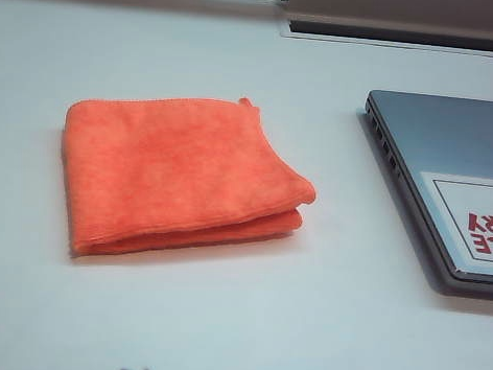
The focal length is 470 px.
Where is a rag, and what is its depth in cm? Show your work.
Position in the image: (178, 171)
Opposite edges: (63, 180), (284, 161)
Apparent span = sqrt((284 - 63)**2 + (180 - 161)**2) = 222 px
Real span ~ 15.2 cm
Distance = focal length * real span / apparent span = 470 * 15.2 / 222 = 32.2 cm
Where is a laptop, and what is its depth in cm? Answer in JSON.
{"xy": [449, 171], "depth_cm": 33.8}
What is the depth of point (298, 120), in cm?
42.6
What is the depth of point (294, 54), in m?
0.549
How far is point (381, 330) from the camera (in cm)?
25.3
